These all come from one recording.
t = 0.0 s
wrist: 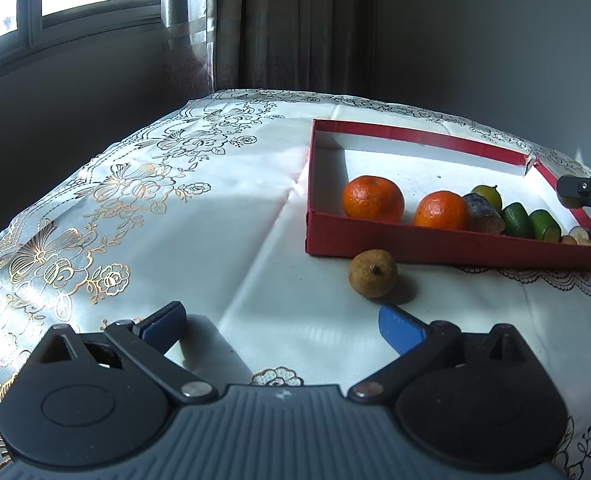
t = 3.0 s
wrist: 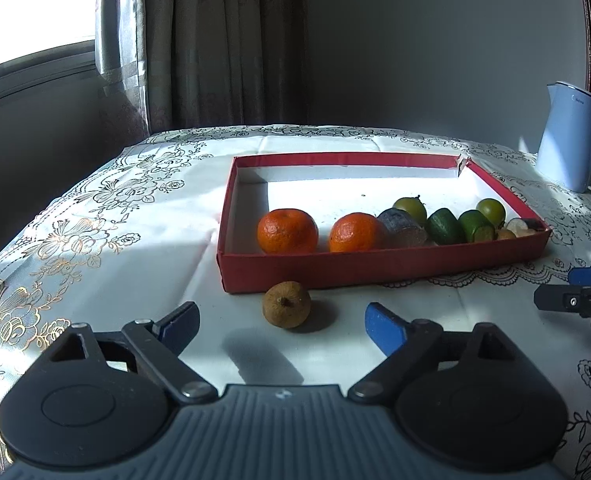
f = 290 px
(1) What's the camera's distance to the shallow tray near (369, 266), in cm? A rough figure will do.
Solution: Seen from the camera, the shallow tray near (369, 266) lies at a depth of 19 cm.
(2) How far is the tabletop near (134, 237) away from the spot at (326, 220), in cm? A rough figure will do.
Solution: The distance from the tabletop near (134, 237) to the spot at (326, 220) is 18 cm.
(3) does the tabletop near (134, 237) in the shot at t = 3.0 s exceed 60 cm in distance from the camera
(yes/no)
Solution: no
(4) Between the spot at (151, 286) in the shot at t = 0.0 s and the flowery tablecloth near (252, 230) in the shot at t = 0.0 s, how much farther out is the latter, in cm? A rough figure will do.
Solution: Along the optical axis, the flowery tablecloth near (252, 230) in the shot at t = 0.0 s is offset behind the spot at (151, 286) in the shot at t = 0.0 s by 5 cm.
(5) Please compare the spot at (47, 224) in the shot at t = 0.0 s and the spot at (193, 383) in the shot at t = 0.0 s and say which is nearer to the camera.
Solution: Depth-wise, of the spot at (47, 224) in the shot at t = 0.0 s and the spot at (193, 383) in the shot at t = 0.0 s, the nearer is the spot at (193, 383) in the shot at t = 0.0 s.
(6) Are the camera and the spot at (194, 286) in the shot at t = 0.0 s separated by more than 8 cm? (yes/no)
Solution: yes
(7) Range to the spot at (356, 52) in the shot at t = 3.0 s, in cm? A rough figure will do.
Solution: The camera is separated from the spot at (356, 52) in the shot at t = 3.0 s by 105 cm.
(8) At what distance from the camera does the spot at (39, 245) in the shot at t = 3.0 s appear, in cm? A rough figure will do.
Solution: The distance between the lens and the spot at (39, 245) in the shot at t = 3.0 s is 23 cm.
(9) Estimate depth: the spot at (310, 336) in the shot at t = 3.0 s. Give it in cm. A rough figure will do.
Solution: Looking through the camera, the spot at (310, 336) in the shot at t = 3.0 s is about 17 cm away.
